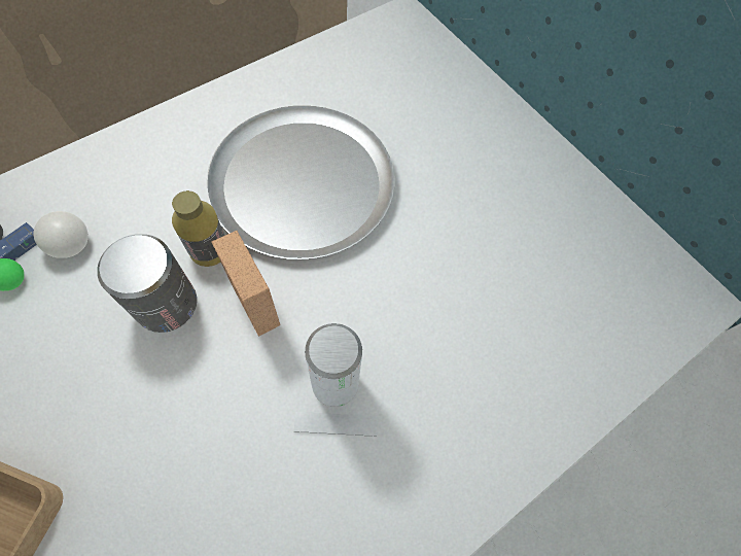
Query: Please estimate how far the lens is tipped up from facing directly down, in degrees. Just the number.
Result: 25
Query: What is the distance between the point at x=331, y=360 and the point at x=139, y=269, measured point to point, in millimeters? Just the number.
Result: 223
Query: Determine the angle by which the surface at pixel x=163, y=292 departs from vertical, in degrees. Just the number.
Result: 0
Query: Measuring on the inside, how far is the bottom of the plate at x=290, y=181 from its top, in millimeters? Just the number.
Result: 14
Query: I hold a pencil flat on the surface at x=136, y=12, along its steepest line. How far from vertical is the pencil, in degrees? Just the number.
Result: 0
